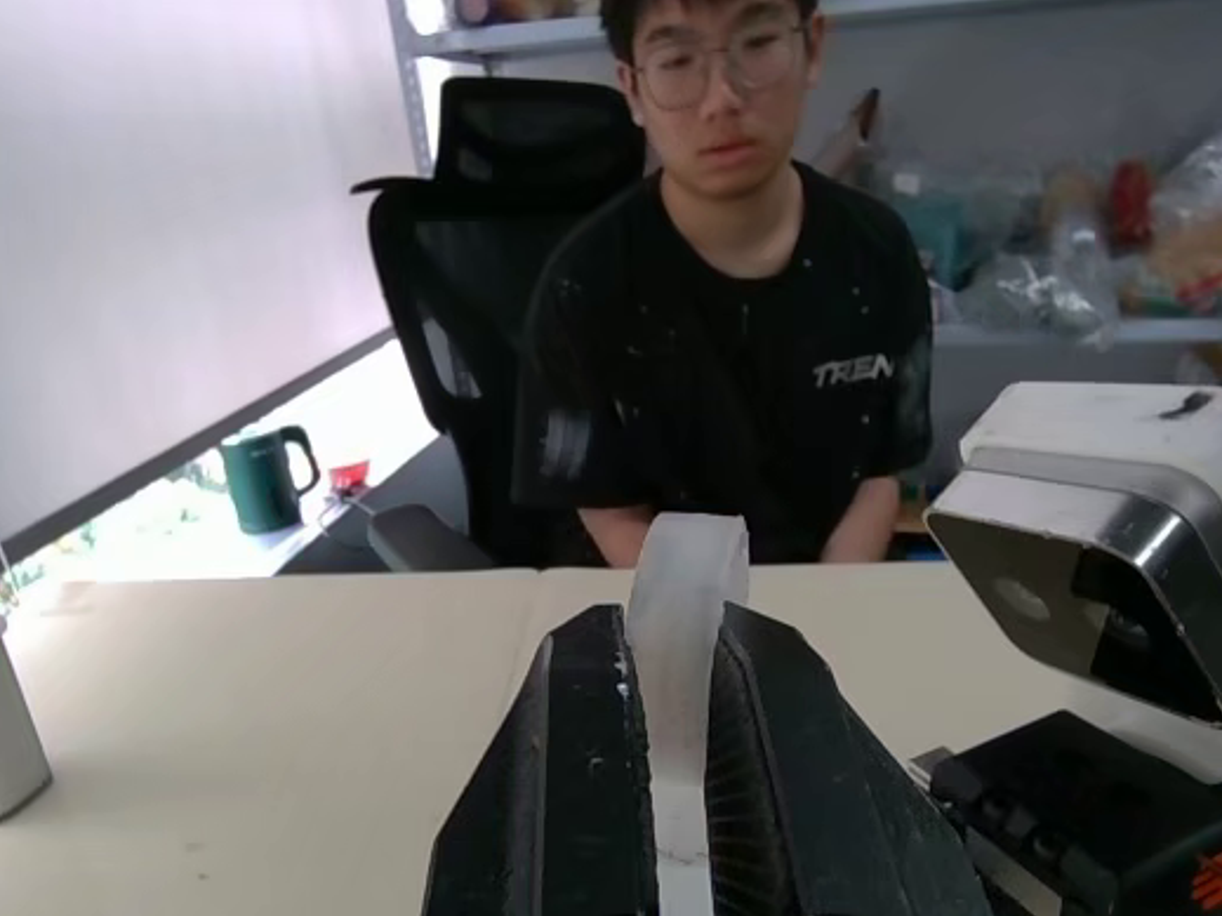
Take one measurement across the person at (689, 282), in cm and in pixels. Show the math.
Actual size ≈ 41.0 cm
Edge pixels: (538, 282), (926, 282)
Apparent size = 926 - 538 = 388 px
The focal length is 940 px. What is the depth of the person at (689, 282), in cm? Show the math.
Distance = focal length · actual size / apparent size = 940 · 41.0 / 388 = 99.3 cm
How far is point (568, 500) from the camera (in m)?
0.938
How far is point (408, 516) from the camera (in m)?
1.070
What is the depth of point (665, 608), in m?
0.095
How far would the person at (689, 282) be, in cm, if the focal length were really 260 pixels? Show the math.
Distance = focal length · actual size / apparent size = 260 · 41.0 / 388 = 27.5 cm
